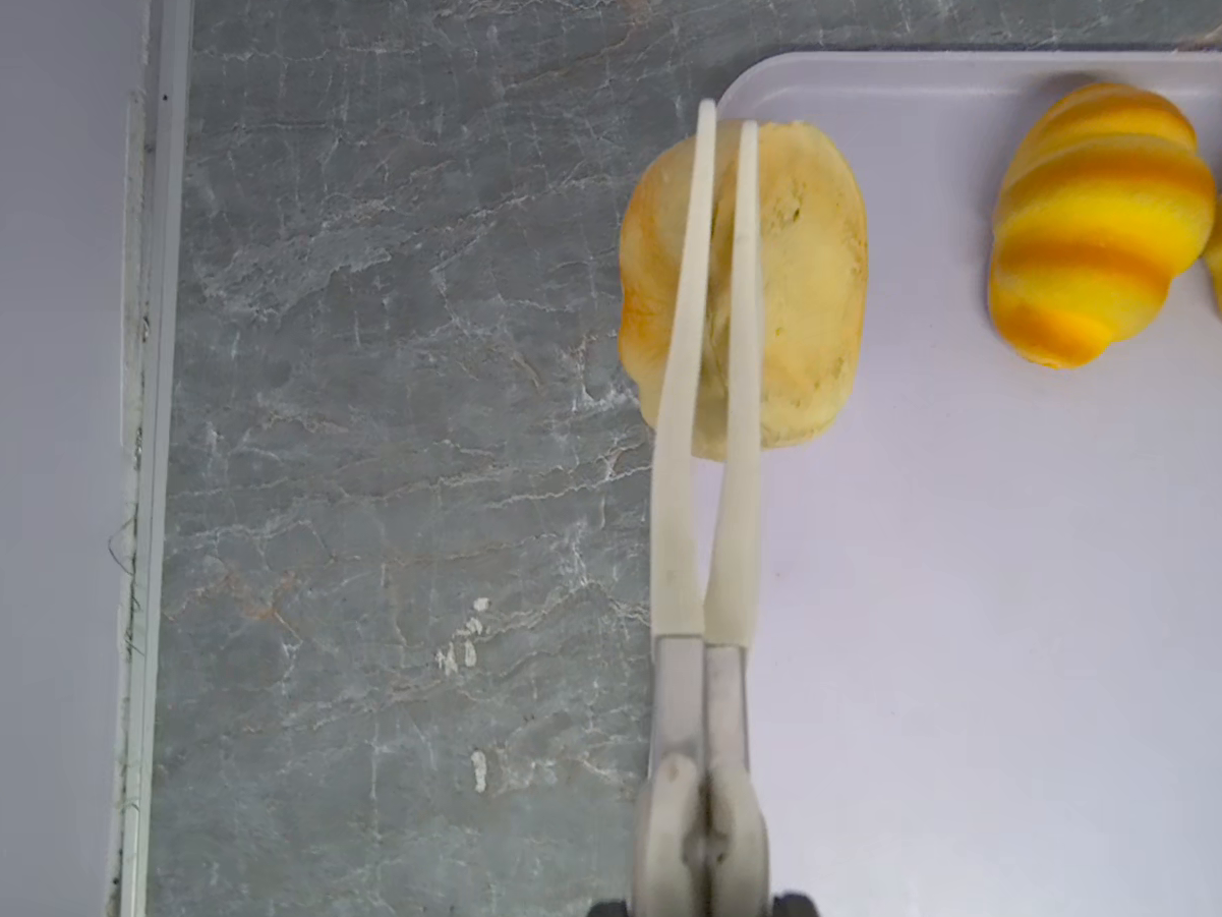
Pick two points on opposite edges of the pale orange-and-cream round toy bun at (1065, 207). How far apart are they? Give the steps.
Actual size ≈ 6.8 cm
Edge pixels: (1009, 166), (1170, 282)
Size in the image = √((1170 - 1009)² + (282 - 166)²) = 198 px
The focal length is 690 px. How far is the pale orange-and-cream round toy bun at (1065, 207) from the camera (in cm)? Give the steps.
Distance from the camera = focal length × actual size / size in the image = 690 × 6.8 / 198 = 23.7 cm
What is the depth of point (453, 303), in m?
0.31
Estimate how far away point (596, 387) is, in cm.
30.0
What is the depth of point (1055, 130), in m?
0.24
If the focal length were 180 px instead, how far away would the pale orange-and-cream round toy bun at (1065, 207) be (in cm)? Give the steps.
Distance from the camera = focal length × actual size / size in the image = 180 × 6.8 / 198 = 6.2 cm
